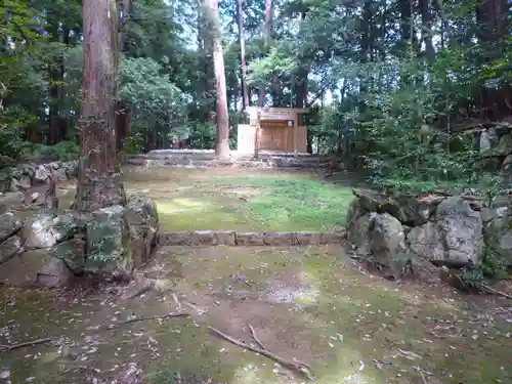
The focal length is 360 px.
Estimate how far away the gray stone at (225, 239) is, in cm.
420.3
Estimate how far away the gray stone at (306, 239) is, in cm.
429.9
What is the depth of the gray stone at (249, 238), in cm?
423.0
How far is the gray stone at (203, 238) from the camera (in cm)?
418.4
